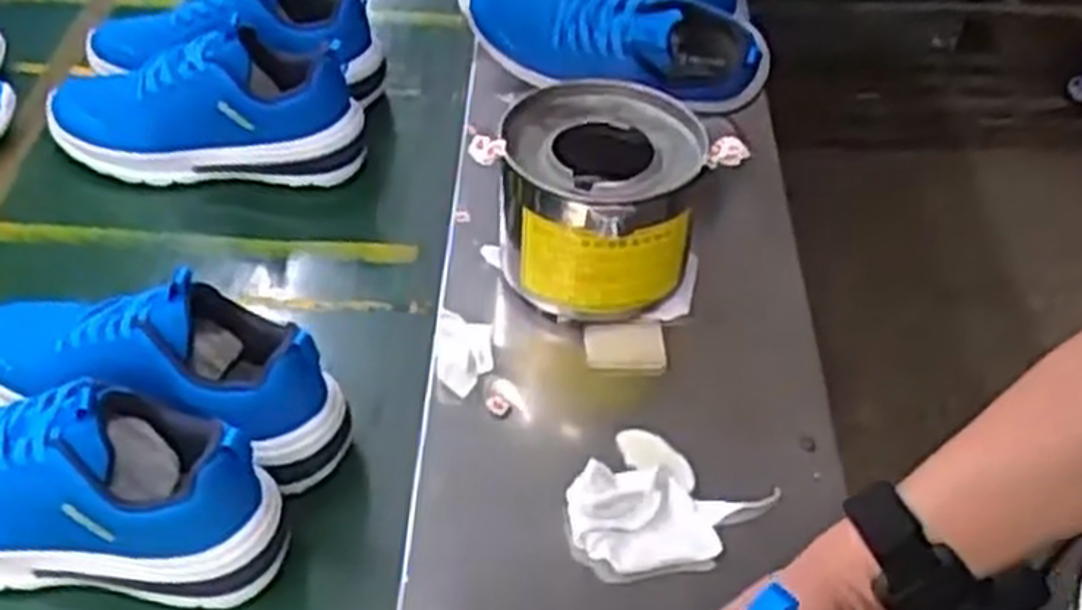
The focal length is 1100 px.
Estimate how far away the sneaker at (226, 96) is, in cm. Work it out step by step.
Edges: (47, 108), (364, 110)
True span parallel to the image plane ≈ 26.6 cm
Apparent span = √((364 − 47)² + (110 − 108)²) = 317 px
Distance = focal length × true span / apparent span = 1100 × 26.6 / 317 = 92.3 cm
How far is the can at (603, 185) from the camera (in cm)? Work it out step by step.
Edges: (603, 79), (603, 320)
True span parallel to the image plane ≈ 17.2 cm
Apparent span = 320 − 79 = 241 px
Distance = focal length × true span / apparent span = 1100 × 17.2 / 241 = 78.5 cm
